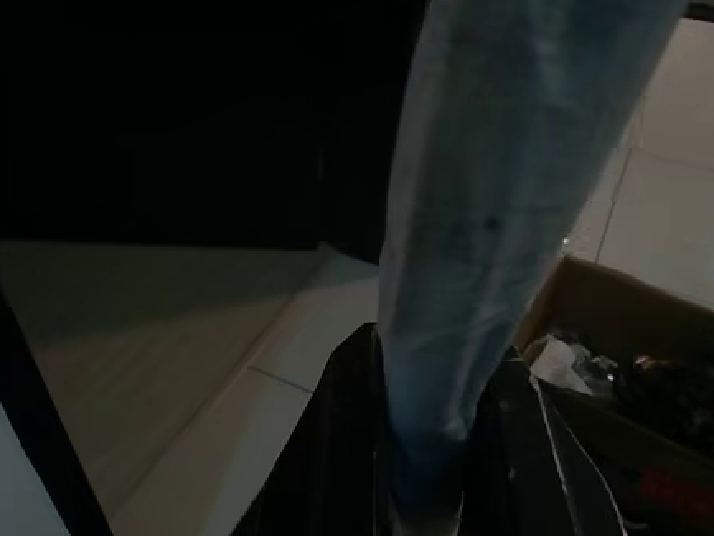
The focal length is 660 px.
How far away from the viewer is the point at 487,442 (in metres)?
0.07

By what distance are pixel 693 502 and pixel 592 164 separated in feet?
2.98

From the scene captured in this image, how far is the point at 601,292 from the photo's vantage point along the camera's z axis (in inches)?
41.03

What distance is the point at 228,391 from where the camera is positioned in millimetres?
1015

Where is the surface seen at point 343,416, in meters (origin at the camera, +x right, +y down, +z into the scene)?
(-0.001, 0.016, 0.070)

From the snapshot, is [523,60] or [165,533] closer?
[523,60]

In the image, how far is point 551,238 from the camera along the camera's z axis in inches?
2.36

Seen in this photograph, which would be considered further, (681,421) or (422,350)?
(681,421)

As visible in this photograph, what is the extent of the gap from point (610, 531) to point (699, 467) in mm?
845

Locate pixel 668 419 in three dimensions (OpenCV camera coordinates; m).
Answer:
(0.425, 0.207, 0.868)

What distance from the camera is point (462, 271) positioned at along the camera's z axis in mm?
60

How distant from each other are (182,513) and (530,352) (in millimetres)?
567

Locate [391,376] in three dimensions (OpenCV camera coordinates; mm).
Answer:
(4, 12, 70)

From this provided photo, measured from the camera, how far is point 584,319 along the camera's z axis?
108.4 cm

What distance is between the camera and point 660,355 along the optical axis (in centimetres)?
103.0

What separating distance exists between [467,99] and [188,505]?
914mm

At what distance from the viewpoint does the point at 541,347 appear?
1.03 metres

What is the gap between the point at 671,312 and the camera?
0.99 m

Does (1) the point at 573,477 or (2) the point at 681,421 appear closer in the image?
(1) the point at 573,477

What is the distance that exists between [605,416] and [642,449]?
0.202 feet

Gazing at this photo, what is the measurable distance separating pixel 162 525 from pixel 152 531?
0.01m
